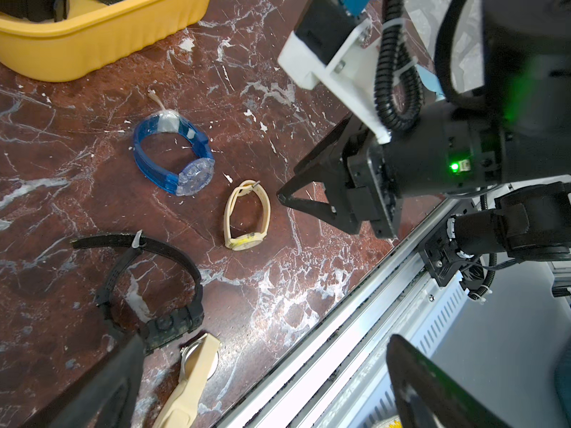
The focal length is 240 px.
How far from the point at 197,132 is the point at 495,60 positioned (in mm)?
216

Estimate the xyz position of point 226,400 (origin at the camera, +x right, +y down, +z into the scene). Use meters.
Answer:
(-0.053, 0.154, 0.210)

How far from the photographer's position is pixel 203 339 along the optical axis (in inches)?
8.04

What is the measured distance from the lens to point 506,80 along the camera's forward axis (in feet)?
0.31

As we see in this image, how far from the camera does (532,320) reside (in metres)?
0.51

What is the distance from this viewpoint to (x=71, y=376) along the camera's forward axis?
0.16 meters

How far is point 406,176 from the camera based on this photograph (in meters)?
0.17

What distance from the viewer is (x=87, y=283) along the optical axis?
178 millimetres

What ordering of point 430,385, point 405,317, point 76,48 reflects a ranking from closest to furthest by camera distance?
point 430,385, point 76,48, point 405,317

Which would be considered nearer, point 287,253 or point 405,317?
point 287,253

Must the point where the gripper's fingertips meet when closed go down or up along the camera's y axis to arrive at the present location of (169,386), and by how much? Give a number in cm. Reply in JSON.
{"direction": "down", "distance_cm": 8.3}

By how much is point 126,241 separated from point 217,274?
0.275ft

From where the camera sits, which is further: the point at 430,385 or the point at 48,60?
the point at 48,60

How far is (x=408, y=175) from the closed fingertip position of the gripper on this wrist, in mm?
134

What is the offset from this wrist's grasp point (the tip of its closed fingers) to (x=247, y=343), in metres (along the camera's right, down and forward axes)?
(-0.030, 0.067, 0.135)

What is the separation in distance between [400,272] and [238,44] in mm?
366

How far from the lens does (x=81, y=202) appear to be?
0.615 ft

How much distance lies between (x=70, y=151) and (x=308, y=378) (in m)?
0.30

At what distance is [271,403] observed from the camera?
0.758 feet

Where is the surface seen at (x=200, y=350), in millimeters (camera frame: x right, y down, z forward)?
(-72, 106, 196)

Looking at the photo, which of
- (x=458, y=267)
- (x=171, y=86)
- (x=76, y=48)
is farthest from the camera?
(x=458, y=267)

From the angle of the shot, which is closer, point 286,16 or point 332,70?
point 332,70

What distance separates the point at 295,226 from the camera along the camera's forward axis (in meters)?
0.29

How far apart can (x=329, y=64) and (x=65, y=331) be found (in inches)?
9.97

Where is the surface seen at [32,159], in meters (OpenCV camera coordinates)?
(-0.204, -0.041, 0.176)

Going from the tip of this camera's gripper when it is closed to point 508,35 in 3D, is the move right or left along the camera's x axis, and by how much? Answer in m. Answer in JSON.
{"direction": "right", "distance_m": 0.078}
